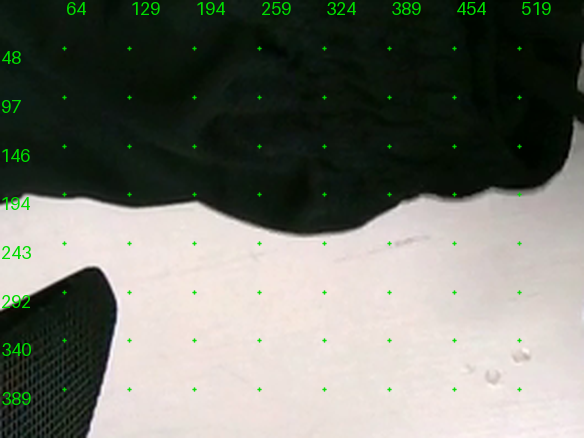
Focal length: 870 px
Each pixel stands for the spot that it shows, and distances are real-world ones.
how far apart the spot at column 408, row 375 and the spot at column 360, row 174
About 123 millimeters
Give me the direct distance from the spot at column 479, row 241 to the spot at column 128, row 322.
About 171 millimeters
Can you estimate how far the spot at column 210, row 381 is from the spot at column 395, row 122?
About 207 millimeters
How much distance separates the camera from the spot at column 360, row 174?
About 202 millimeters
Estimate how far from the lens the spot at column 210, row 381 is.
About 363 millimeters
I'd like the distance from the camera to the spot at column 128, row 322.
About 368 millimeters
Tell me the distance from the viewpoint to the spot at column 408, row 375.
About 302 millimeters
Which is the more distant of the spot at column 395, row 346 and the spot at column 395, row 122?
The spot at column 395, row 346
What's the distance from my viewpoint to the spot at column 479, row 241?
About 255 millimeters
